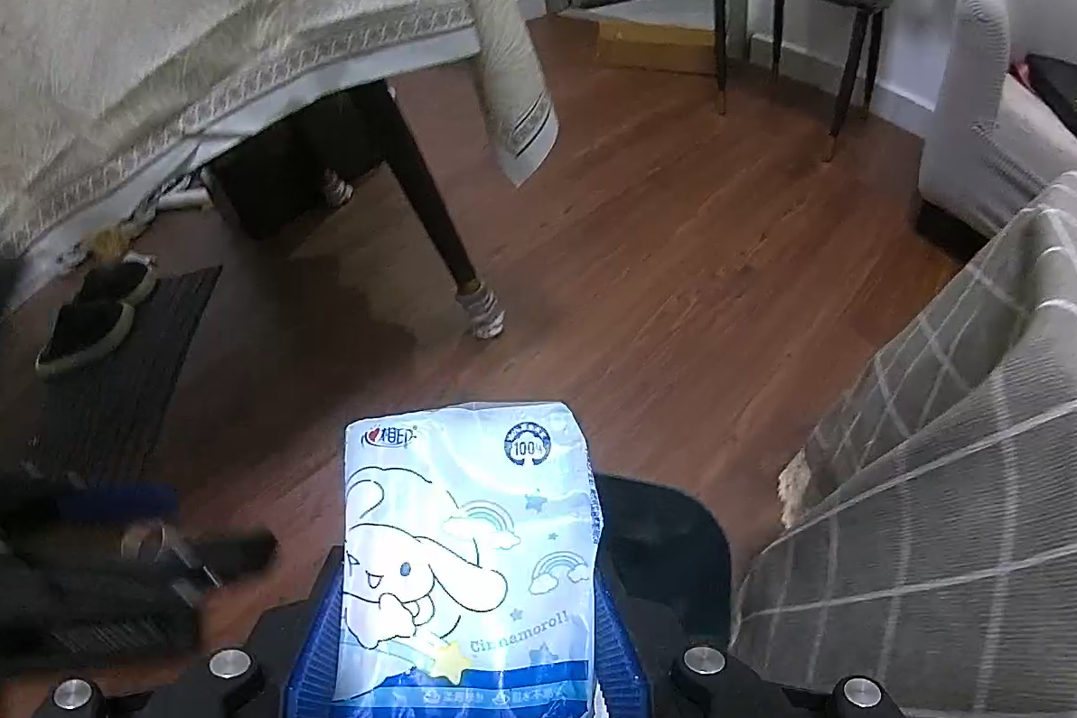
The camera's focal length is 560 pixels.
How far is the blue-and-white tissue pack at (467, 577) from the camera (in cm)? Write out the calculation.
Physical size ≈ 5.1 cm
Endpoints: (343, 572), (593, 583)
Size in pixels = √((593 - 343)² + (583 - 572)²) = 250 px
Depth = focal length · physical size / size in pixels = 560 · 5.1 / 250 = 11.4 cm
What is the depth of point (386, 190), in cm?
110.8
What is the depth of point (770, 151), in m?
1.008
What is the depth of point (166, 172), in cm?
34.4
